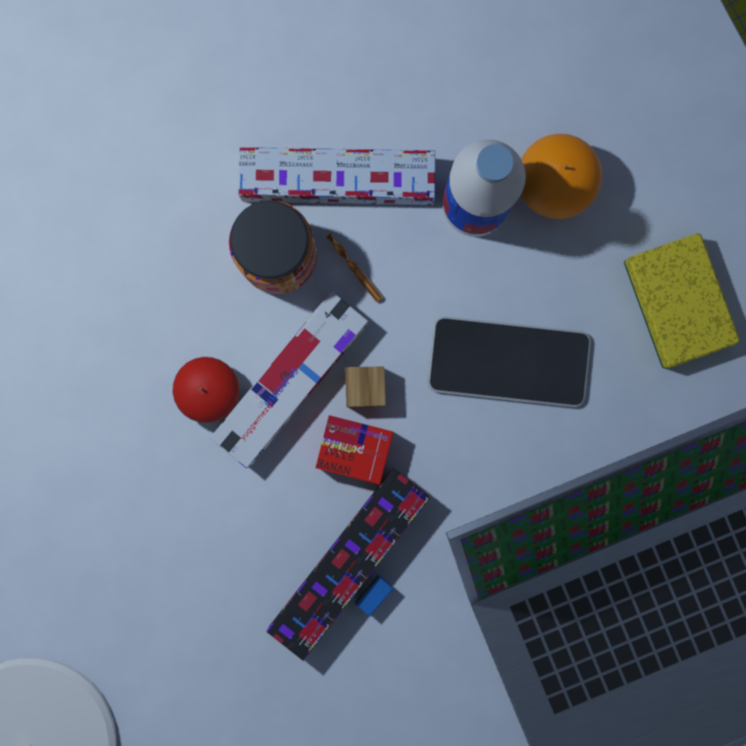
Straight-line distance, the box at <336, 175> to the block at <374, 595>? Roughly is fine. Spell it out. Four hundred three millimetres
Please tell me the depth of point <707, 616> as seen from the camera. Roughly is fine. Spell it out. One thousand two hundred millimetres
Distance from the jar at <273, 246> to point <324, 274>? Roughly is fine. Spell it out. One hundred eighteen millimetres
